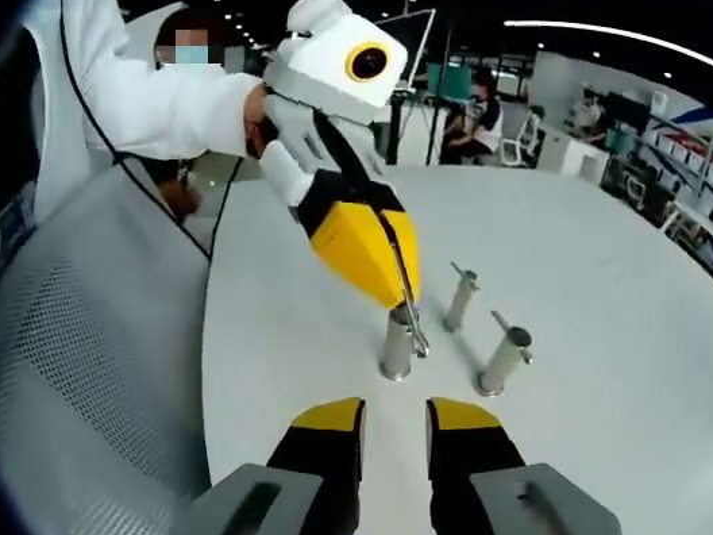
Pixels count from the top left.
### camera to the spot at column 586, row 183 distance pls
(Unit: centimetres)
76.9

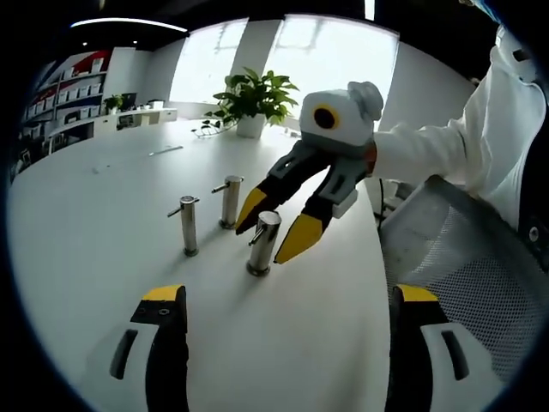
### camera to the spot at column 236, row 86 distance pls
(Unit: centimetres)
69.8

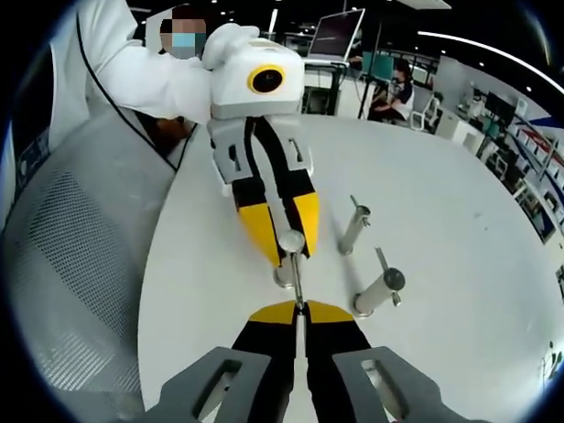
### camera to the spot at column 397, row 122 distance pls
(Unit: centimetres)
185.1

